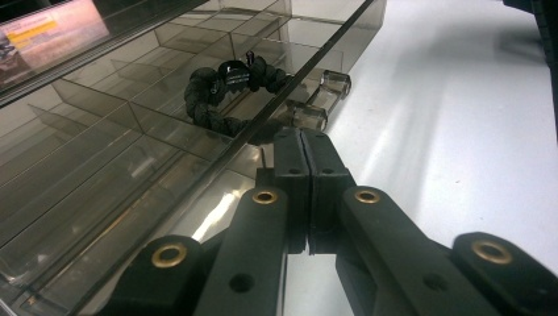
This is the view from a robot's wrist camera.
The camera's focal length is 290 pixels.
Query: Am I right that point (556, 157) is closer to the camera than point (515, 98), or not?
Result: Yes
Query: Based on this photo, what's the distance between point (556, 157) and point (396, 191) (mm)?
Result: 105
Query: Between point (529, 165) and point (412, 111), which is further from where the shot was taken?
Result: point (412, 111)
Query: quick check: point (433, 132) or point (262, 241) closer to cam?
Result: point (262, 241)
